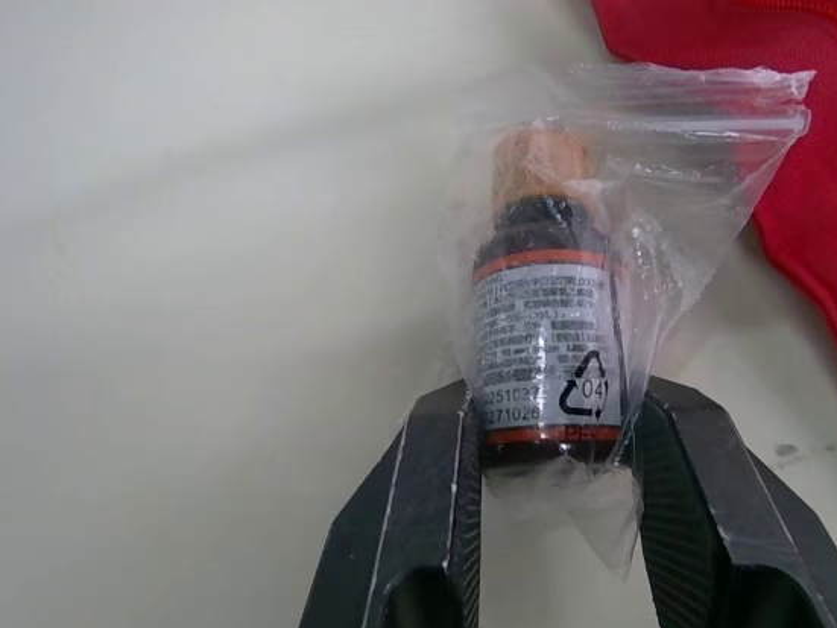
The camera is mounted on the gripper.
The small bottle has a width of twenty-one millimetres.
